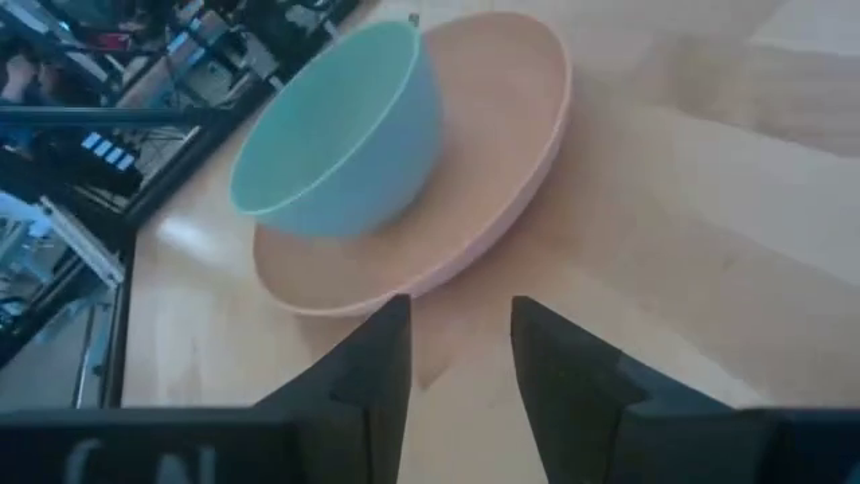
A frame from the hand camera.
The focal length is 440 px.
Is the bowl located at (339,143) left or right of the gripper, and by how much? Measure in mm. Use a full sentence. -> To be in line with the bowl located at (339,143), the fingertips should slide 78 mm to the left.
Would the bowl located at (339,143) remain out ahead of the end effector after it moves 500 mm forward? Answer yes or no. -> No
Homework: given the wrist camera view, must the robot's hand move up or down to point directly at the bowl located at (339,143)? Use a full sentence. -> As shown by the wrist cam, the gripper reaches the bowl located at (339,143) in aim by moving up.
